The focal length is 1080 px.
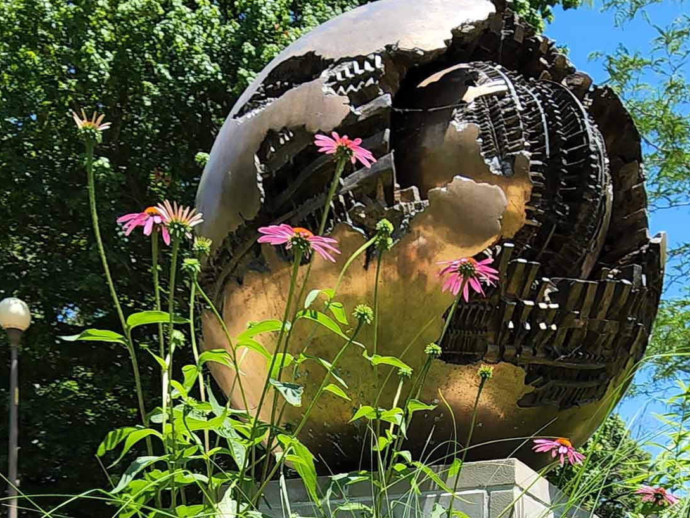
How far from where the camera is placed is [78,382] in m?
12.8

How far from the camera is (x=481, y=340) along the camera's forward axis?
10.1 feet

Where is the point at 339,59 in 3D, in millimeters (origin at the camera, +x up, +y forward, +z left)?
(608, 3300, 15)

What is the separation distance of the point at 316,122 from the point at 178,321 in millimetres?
1174

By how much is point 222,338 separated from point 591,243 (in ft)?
3.92

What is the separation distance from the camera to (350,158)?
2.42 metres

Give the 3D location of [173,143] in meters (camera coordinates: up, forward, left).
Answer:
(1.31, 12.30, 1.94)

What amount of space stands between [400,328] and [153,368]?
8819mm

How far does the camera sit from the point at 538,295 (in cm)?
312

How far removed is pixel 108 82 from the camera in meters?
12.1

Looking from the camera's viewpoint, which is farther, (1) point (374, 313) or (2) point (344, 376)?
(2) point (344, 376)

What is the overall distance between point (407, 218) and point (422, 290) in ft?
0.68

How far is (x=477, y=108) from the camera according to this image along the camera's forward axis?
3225mm

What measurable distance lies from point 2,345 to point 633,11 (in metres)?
8.33

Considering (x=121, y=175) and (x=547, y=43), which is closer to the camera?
(x=547, y=43)

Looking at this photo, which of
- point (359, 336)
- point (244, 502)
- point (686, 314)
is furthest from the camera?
point (686, 314)

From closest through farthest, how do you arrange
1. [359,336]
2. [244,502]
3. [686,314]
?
[244,502] < [359,336] < [686,314]

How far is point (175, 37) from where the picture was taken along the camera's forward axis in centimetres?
1165

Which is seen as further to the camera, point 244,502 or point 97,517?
point 97,517

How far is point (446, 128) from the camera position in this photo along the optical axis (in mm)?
3209

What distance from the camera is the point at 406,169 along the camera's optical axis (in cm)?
322

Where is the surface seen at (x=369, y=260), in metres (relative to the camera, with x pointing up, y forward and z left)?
(0.00, 3.06, -0.07)

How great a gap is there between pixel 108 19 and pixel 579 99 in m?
9.80
